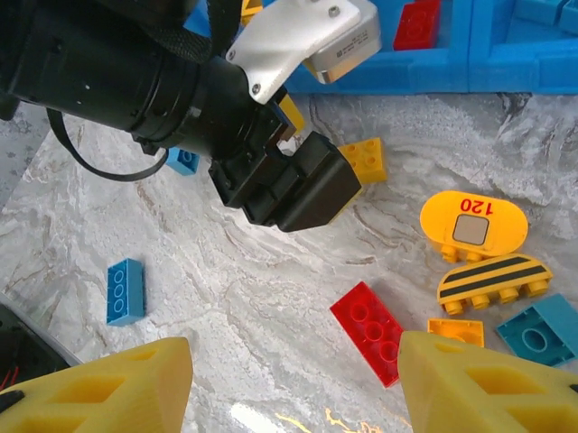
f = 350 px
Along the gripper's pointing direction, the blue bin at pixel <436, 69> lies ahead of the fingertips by 212 mm.
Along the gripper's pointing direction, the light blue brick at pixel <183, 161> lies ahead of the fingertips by 321 mm.
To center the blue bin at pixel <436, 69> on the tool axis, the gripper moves 108 mm right and 60 mm up.
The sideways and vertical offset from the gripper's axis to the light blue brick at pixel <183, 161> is 121 mm left and 42 mm down.
